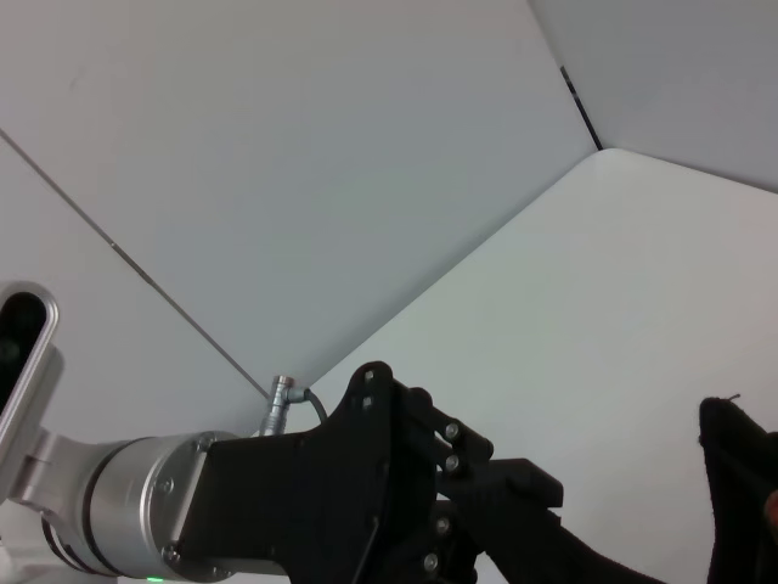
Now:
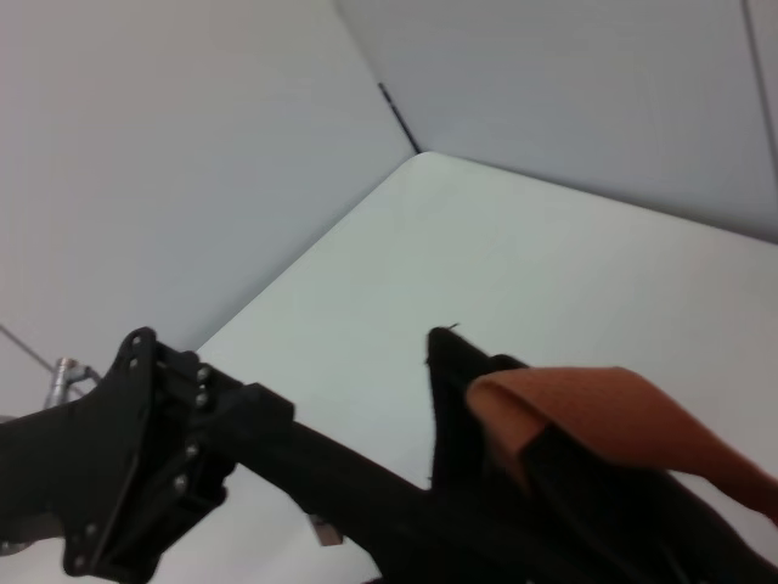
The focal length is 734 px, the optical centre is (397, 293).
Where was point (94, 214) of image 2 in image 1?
[270, 204]
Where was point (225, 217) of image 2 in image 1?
[394, 211]
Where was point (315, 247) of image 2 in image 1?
[483, 246]
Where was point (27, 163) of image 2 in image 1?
[212, 152]
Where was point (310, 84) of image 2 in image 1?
[491, 74]
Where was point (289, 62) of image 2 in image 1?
[472, 51]
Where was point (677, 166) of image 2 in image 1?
out of view
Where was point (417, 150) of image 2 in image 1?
[599, 146]
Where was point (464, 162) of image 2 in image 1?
[657, 161]
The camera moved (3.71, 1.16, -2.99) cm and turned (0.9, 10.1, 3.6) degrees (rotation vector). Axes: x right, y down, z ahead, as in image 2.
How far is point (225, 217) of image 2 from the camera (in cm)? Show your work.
In image 1: (394, 211)
Lens distortion: small
Corrected for the turn = (394, 211) rotated by (-0.9, -10.1, -3.6) degrees = (258, 226)
Disparity in x = 258 - 225 = 33 px
Pixels from centre = 258 - 397 = -139 px
Depth = (focal length * move right - pixels from centre * move ahead) / disparity = (734 * 3.71 - (-139) * (-2.99)) / 33 = (2723.14 - 415.61) / 33 = 2307.53 / 33 = 69.9 cm
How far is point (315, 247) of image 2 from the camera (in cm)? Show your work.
In image 1: (483, 246)
Lens distortion: small
Corrected for the turn = (483, 246) rotated by (-0.9, -10.1, -3.6) degrees = (350, 257)
Disparity in x = 350 - 315 = 35 px
Pixels from centre = 350 - 397 = -47 px
Depth = (focal length * move right - pixels from centre * move ahead) / disparity = (734 * 3.71 - (-47) * (-2.99)) / 35 = (2723.14 - 140.53) / 35 = 2582.61 / 35 = 73.8 cm
